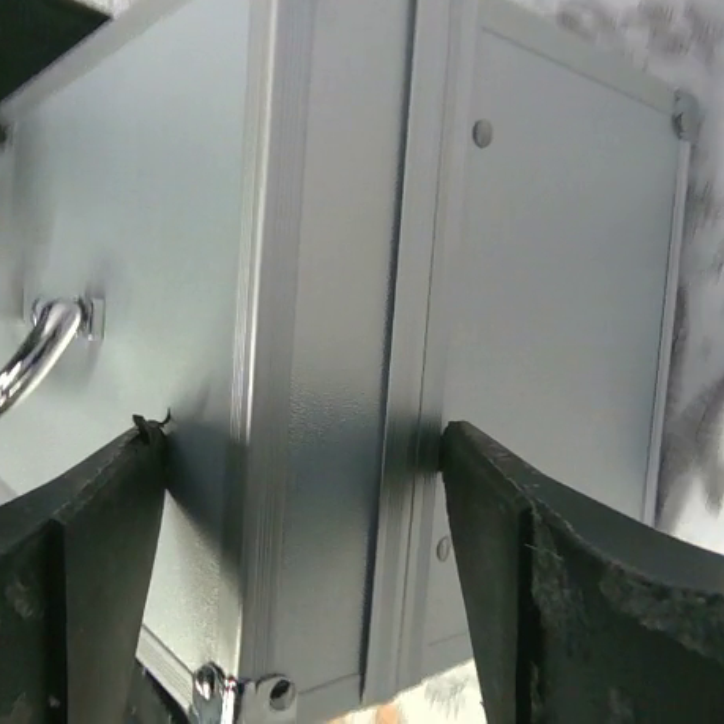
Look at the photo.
If the hand keeps moving straight where it points, how far until the fingertips are level with the chrome handle? 3.0 centimetres.
sideways move needed to align with the chrome handle? Left: 7.2 centimetres.
